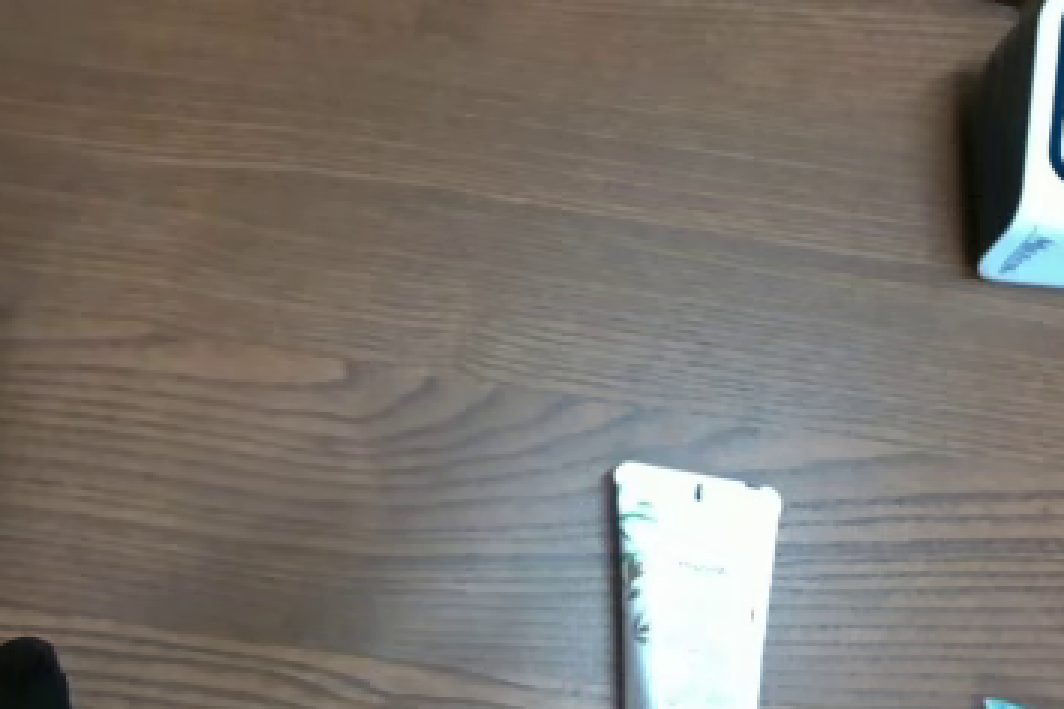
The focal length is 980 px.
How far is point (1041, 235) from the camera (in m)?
0.44
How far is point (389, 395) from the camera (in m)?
0.43
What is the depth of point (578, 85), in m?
0.49
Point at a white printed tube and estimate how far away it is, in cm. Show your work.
Pixel: (692, 518)
Endpoints: (626, 675), (758, 675)
Size in the image = 758 - 626 = 132 px
Real size ≈ 5.3 cm
Distance from the camera = focal length · real size / size in the image = 980 · 5.3 / 132 = 39.3 cm
